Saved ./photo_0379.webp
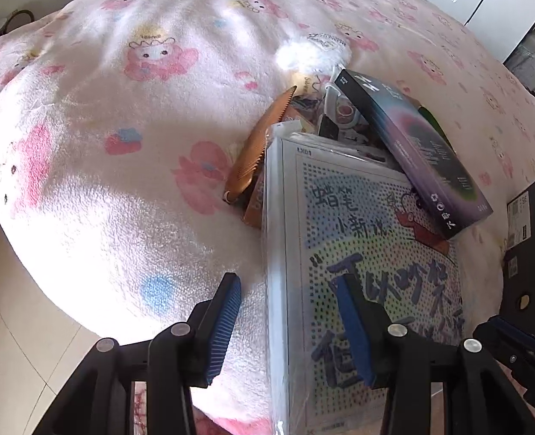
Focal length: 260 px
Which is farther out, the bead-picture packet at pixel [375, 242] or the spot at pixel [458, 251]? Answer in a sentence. That would be the spot at pixel [458, 251].
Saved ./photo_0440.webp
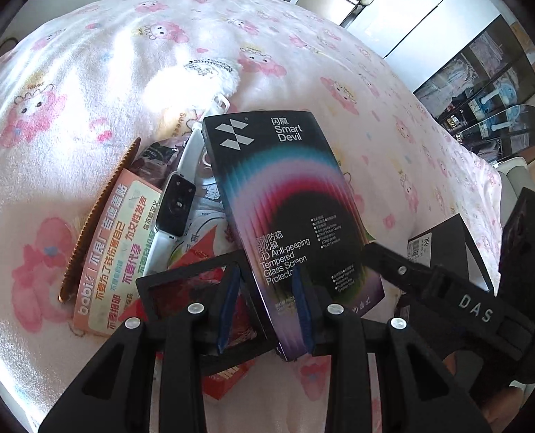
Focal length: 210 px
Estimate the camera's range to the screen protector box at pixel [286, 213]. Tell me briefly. Somewhere near 0.141 m.
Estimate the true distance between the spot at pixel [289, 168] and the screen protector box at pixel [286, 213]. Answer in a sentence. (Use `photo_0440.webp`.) I'd say 0.036 m.
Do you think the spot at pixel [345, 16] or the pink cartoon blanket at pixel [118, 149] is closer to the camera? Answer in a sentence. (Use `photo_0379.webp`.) It looks like the pink cartoon blanket at pixel [118, 149] is nearer.
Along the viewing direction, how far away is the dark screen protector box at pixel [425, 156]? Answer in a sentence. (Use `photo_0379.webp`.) I'd say 0.174 m.
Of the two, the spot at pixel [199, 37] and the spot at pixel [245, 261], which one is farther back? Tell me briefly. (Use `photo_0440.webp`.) Farther: the spot at pixel [199, 37]
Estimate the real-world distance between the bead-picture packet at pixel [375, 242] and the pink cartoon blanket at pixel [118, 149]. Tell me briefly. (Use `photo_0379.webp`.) Straight line: 0.175 m.
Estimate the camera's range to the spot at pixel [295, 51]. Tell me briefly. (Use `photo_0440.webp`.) Roughly 0.325 m from the viewpoint.
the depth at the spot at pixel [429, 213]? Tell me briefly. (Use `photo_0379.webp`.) 0.168 m.
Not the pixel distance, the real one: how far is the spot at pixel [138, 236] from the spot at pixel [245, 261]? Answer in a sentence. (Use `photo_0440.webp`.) My estimate is 0.071 m.
